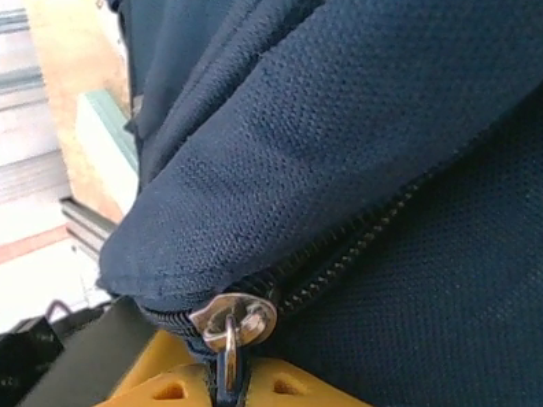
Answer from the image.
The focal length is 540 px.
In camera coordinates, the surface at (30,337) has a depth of 0.165 m.
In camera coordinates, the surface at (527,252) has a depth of 0.083 m.
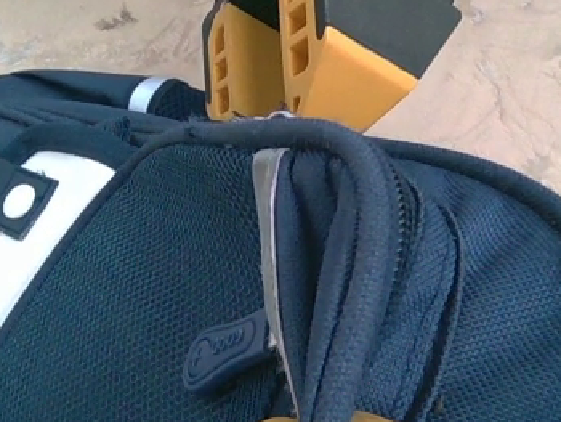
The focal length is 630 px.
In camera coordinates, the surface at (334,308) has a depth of 0.086 m.
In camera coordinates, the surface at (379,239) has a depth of 0.089 m.
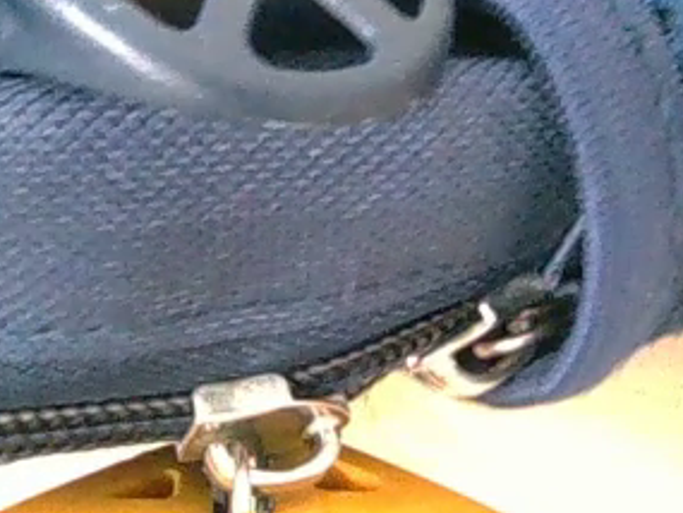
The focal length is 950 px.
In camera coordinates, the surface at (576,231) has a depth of 0.091 m.
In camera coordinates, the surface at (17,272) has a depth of 0.069 m.
